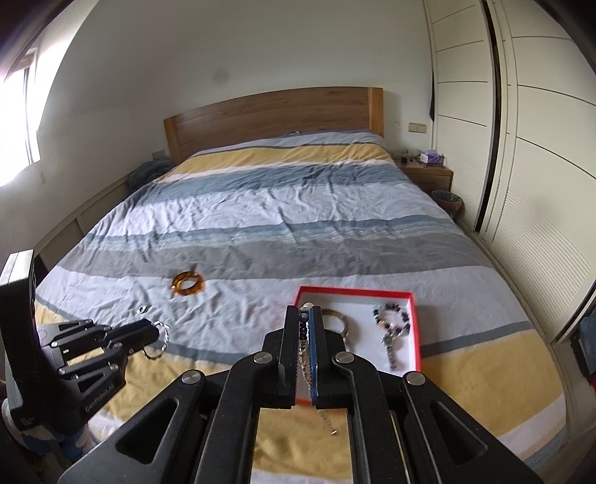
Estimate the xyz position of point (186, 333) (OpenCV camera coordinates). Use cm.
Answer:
(-22.9, 15.6, 39.1)

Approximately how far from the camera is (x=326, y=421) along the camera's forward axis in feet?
0.832

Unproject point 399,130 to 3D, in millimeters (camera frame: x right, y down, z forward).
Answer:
(807, -1043, 1620)

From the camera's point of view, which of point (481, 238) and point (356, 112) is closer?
point (481, 238)

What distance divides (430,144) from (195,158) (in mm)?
1948

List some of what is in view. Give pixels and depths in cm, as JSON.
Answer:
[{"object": "nightstand", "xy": [428, 171], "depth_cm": 144.3}, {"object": "wooden headboard", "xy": [276, 115], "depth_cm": 155.9}, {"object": "bin", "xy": [447, 201], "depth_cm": 137.1}]

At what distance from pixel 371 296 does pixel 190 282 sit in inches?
16.28

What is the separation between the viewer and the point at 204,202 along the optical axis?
923 millimetres

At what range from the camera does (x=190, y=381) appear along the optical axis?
0.063 metres

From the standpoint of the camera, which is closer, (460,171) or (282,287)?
(282,287)

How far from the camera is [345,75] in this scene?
1.378 meters

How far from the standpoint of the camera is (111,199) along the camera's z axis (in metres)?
1.454

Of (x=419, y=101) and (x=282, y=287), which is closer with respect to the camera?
(x=282, y=287)

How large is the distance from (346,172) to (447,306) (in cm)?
88.4

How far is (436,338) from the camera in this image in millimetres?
328

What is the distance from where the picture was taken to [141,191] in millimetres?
1197

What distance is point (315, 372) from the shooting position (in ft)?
0.250

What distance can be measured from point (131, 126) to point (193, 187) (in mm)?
1397
